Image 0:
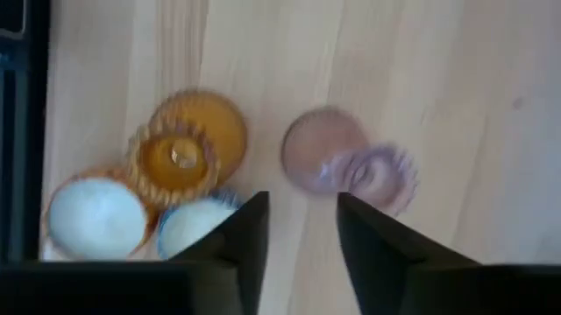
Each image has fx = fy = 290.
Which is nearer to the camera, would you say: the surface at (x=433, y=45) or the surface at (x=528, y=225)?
The surface at (x=433, y=45) is nearer the lens.
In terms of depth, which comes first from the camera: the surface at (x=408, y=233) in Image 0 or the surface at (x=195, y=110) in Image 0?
The nearer one is the surface at (x=408, y=233) in Image 0.
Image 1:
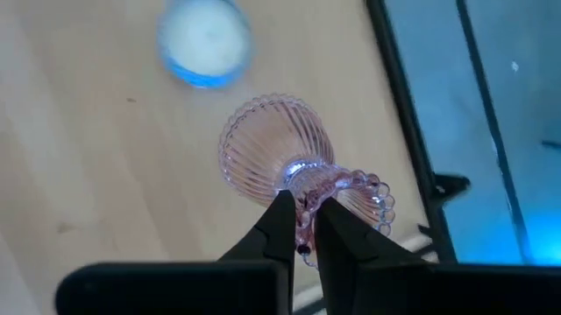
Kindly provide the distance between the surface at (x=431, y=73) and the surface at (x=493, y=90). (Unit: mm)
446 millimetres or so.
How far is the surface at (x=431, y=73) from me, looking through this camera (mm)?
I'd say 1492 millimetres.
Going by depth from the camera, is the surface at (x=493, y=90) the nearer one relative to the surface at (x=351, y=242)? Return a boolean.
false
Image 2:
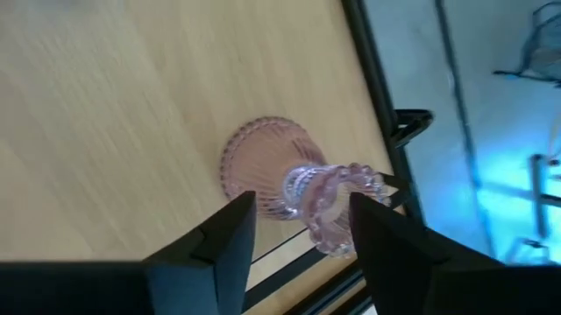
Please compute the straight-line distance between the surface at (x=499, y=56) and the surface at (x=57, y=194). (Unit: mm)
It's about 2309 millimetres.
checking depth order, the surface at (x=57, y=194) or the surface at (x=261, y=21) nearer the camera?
The surface at (x=57, y=194), it seems.
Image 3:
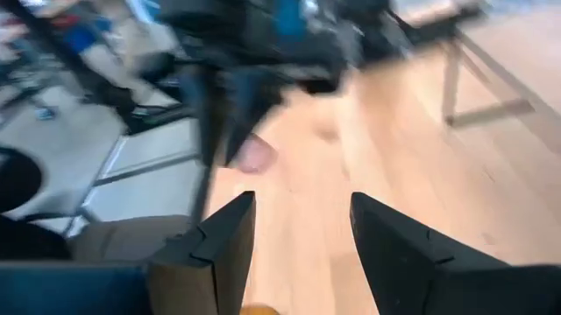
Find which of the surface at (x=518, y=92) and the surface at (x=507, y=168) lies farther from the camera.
It would be the surface at (x=518, y=92).
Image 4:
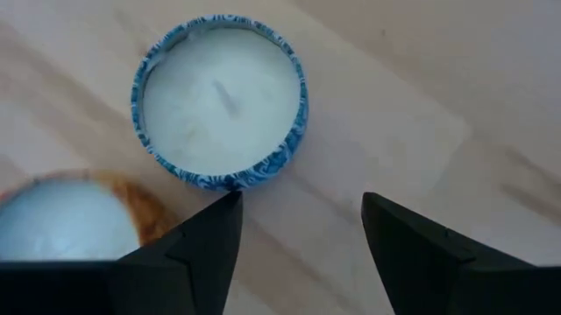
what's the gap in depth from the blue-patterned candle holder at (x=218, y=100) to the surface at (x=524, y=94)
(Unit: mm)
I'd say 30 millimetres.
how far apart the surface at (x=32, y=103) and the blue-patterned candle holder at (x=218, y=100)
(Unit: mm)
About 103 millimetres, straight-line.
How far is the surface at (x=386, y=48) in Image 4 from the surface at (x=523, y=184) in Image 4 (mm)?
Around 87 millimetres, point to point.
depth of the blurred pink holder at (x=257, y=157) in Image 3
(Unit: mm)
496 millimetres, roughly.
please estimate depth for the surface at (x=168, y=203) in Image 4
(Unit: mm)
Looks like 127 millimetres.
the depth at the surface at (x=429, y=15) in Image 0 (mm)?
219 millimetres, roughly.
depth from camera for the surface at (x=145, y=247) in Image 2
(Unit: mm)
171 millimetres from the camera.
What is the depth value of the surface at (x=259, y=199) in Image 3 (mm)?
Approximately 443 millimetres.
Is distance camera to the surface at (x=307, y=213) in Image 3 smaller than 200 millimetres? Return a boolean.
false
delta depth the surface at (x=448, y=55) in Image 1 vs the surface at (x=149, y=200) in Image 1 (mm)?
by 1177 millimetres
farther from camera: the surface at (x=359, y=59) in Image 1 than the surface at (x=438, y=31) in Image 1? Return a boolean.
false
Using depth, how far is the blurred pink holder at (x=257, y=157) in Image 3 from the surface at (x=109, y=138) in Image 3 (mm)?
My estimate is 2831 millimetres.
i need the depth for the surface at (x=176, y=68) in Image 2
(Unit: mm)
165 millimetres.
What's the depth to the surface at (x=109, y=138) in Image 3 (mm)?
2795 millimetres.
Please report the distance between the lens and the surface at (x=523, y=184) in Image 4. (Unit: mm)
Estimated at 126 millimetres.
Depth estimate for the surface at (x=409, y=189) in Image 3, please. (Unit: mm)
I'd say 366 millimetres.
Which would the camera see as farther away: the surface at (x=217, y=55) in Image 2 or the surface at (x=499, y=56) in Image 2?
The surface at (x=499, y=56) in Image 2 lies farther out.
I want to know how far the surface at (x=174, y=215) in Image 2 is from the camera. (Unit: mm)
It's roughly 176 millimetres from the lens.
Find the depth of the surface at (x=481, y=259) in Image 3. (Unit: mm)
Around 61 millimetres.
